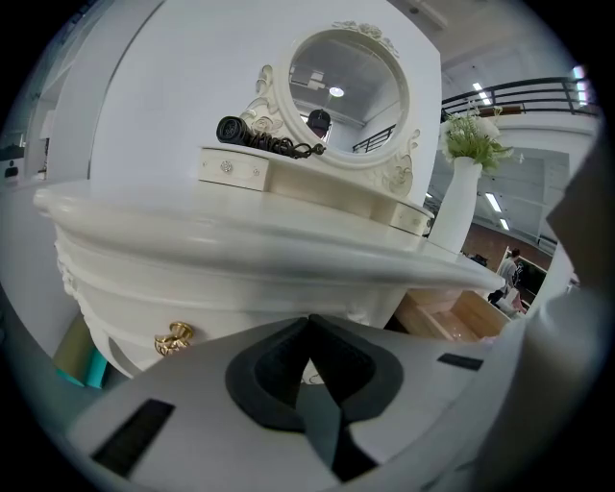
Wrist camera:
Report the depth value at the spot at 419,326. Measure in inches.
4.7 inches
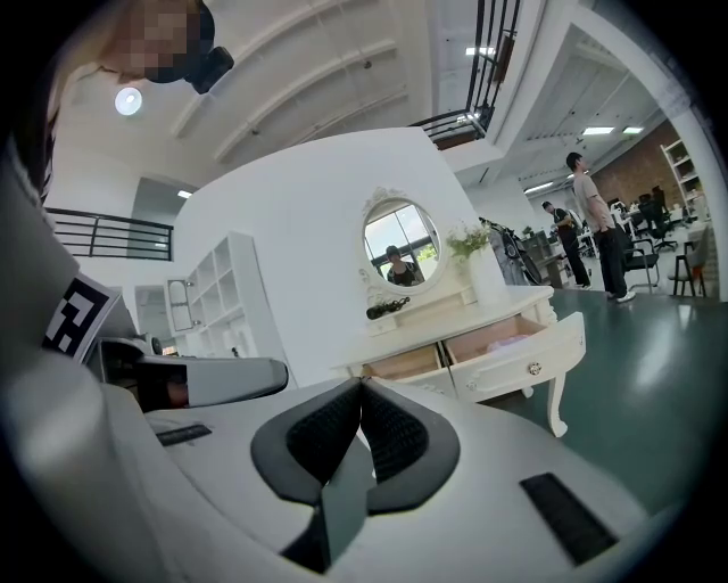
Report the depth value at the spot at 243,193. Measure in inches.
56.5 inches
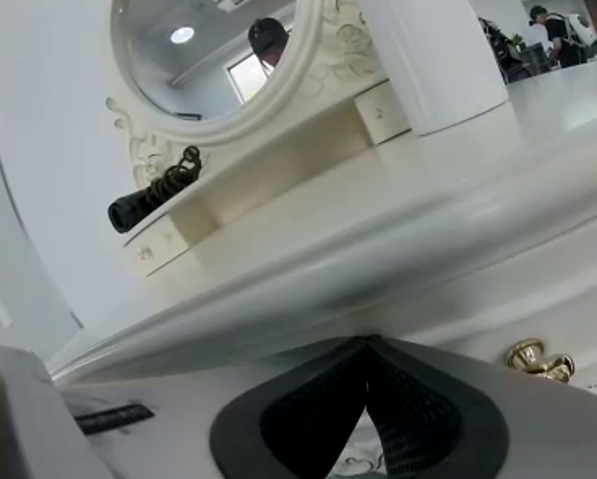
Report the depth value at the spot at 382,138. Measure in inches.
12.4 inches
